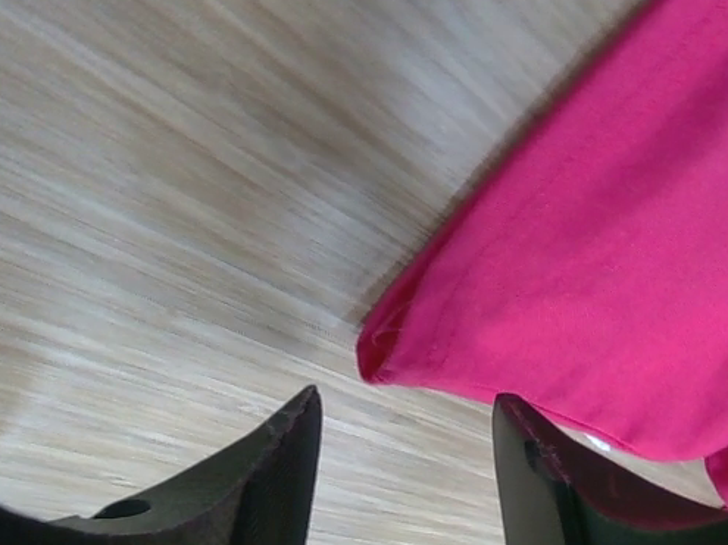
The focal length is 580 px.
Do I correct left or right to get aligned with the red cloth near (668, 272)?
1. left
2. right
2
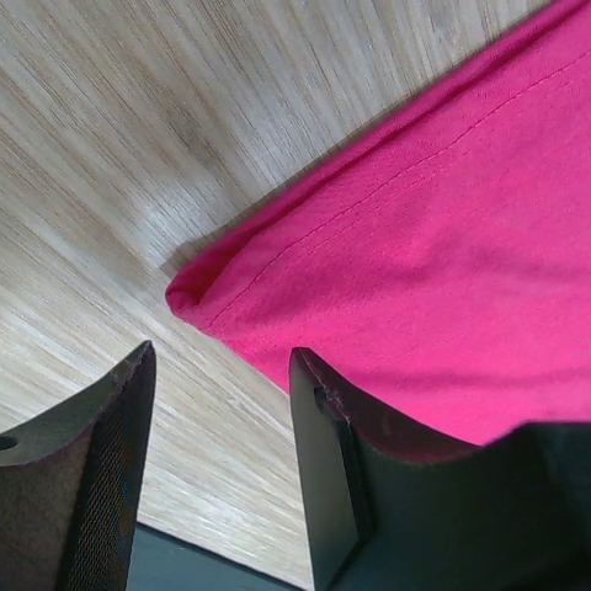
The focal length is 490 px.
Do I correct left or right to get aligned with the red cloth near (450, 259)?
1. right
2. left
1
